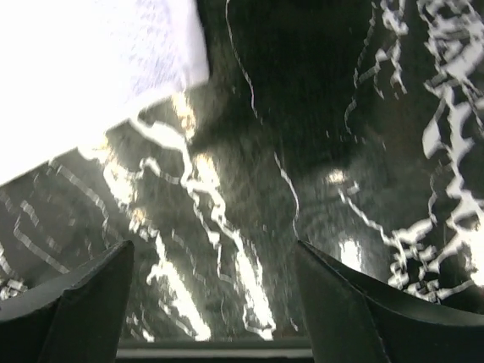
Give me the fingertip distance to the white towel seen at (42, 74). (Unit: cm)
12.6
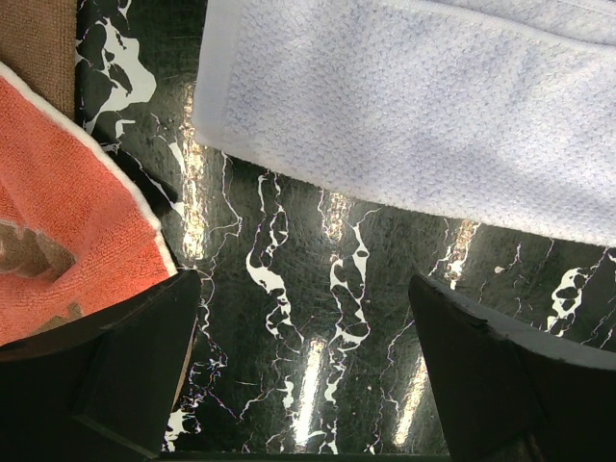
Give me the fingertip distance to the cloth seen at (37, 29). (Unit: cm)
16.6
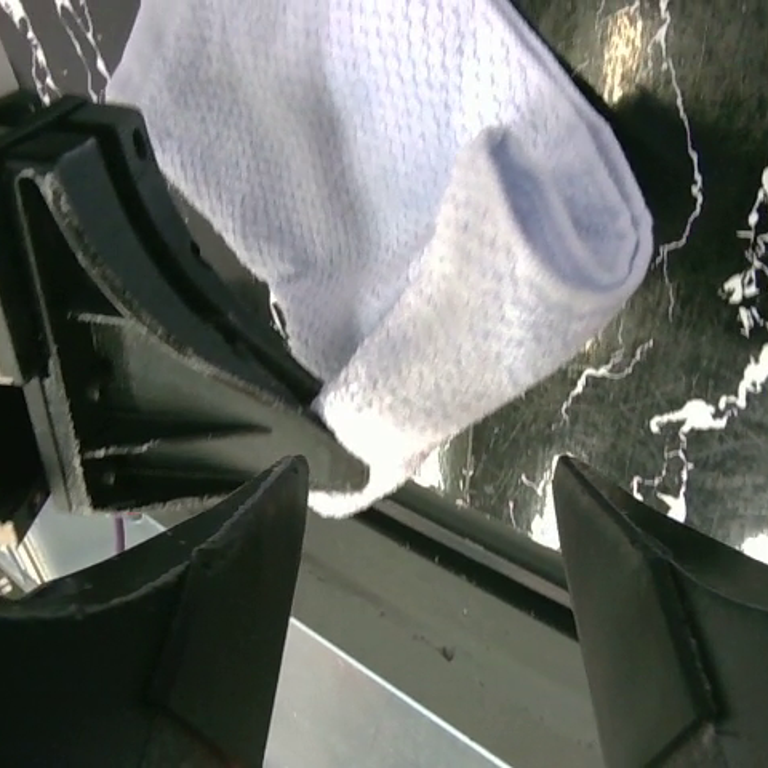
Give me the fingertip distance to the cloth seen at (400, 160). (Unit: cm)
9.9
